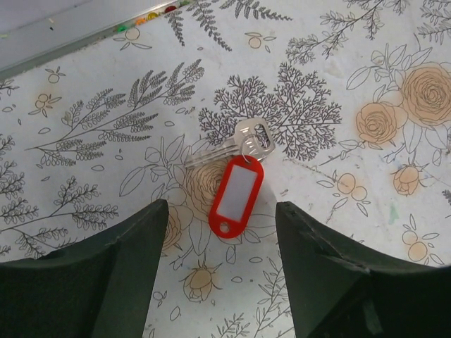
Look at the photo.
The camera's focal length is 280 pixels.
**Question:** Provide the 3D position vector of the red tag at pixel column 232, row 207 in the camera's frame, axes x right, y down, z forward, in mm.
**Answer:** (3, 20, 155)

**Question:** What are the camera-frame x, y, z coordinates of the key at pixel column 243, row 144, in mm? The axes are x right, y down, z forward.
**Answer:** (9, -17, 159)

